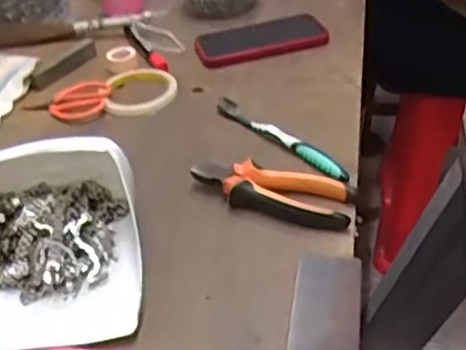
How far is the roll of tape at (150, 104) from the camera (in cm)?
77.7
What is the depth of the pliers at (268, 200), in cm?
58.0
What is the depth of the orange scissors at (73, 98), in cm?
77.3
